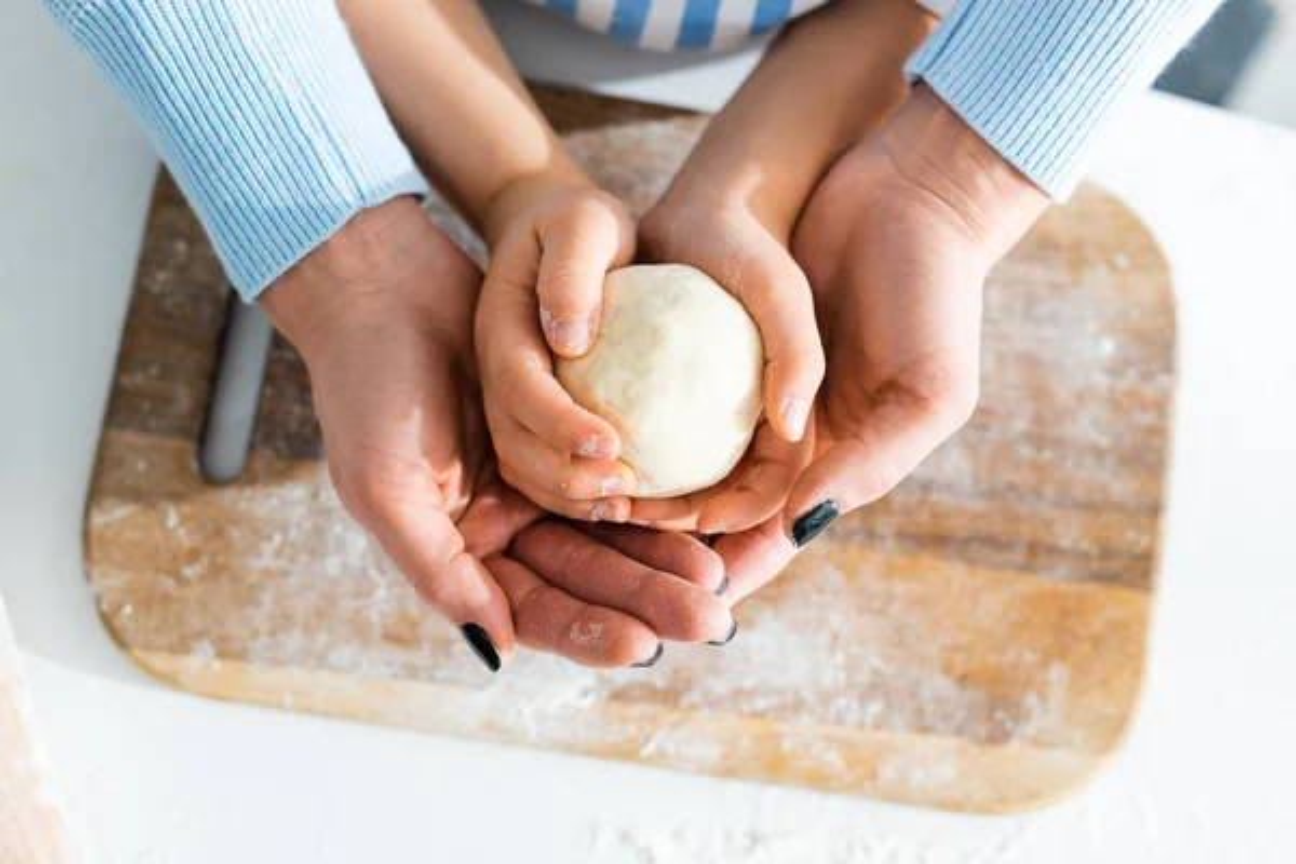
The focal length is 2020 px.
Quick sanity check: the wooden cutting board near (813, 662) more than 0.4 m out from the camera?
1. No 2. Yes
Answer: 2. Yes
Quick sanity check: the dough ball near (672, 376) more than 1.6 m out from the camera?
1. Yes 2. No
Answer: 2. No
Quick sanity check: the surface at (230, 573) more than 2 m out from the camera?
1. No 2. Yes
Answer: 1. No
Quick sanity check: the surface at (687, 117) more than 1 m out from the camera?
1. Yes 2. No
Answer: 2. No
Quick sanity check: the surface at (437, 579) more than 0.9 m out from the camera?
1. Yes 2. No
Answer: 2. No
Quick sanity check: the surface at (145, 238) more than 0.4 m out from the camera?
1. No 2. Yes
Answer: 2. Yes
